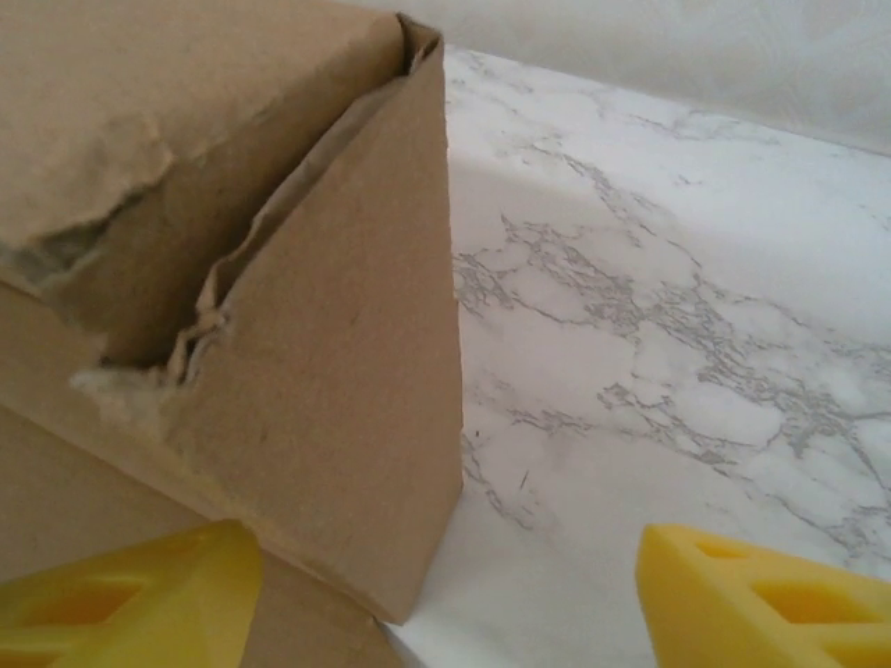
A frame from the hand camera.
Q: If this photo were rotated 180 degrees, would the creased cardboard at [295, 414] end up right of centre?
A: Yes
Q: Which border of the image, left or right, is nearer to the marble at [673, 267]?
A: Right
